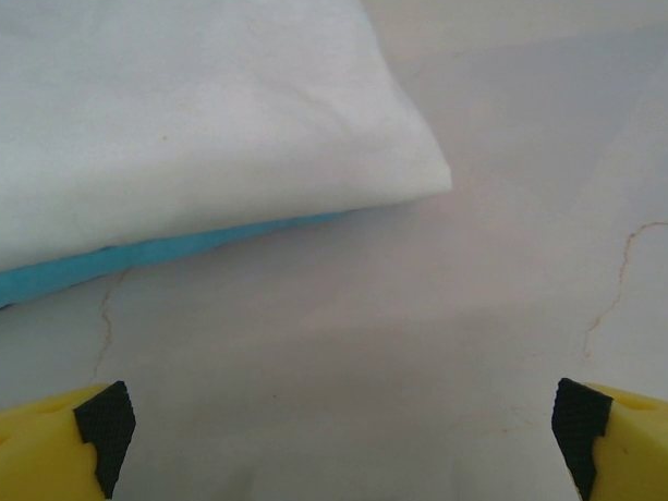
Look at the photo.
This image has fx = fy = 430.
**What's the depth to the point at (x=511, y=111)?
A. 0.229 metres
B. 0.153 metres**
A

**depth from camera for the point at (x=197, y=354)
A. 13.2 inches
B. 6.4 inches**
B

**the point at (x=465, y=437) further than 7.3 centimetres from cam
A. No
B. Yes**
B

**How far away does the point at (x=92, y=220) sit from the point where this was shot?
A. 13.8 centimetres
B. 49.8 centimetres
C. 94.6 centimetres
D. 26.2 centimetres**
A

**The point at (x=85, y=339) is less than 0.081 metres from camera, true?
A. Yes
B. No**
B

